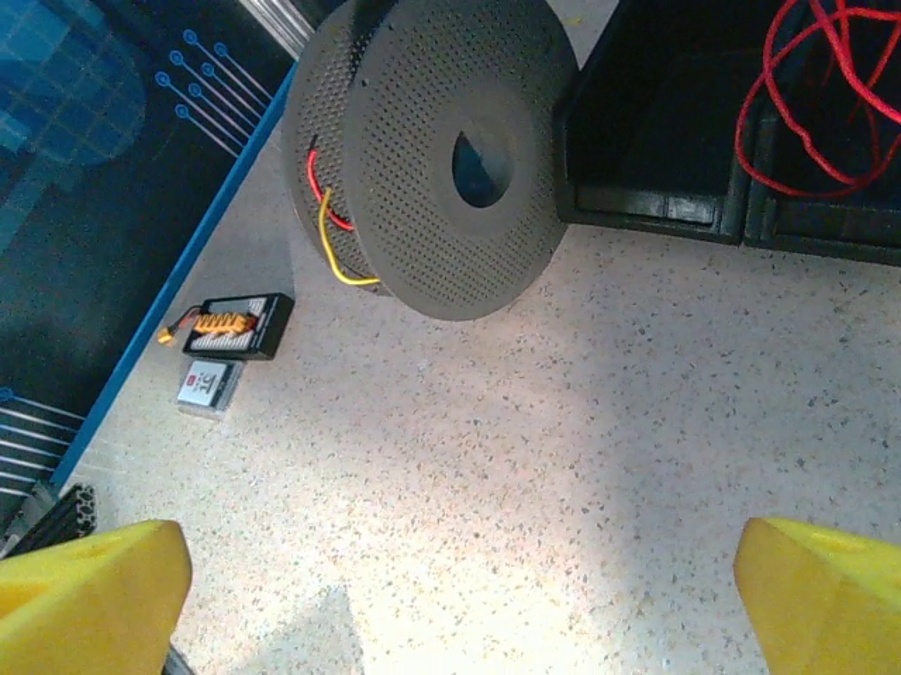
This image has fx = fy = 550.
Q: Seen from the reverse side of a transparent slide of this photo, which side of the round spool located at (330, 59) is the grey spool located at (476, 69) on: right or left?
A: left
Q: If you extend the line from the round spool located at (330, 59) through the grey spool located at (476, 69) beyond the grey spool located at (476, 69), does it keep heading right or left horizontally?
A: right
